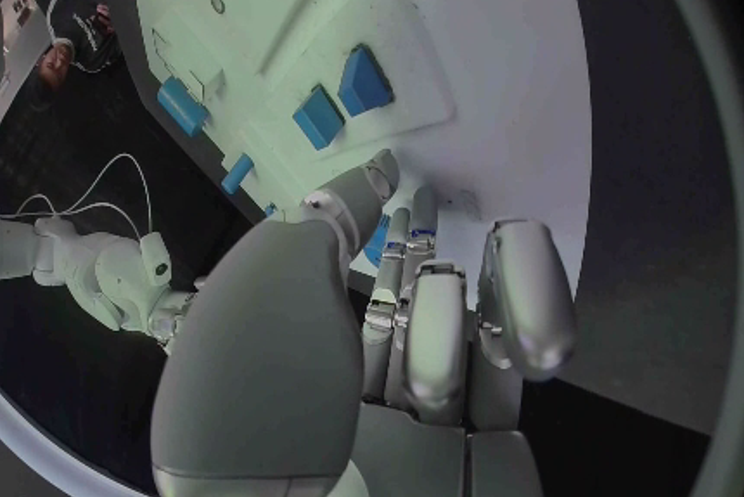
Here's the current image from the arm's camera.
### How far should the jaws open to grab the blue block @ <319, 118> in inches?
Maybe 0.7 inches.

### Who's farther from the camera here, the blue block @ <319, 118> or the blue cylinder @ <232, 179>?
The blue cylinder is further.

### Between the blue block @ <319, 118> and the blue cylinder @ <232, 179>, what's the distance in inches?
Roughly 6.0 inches.

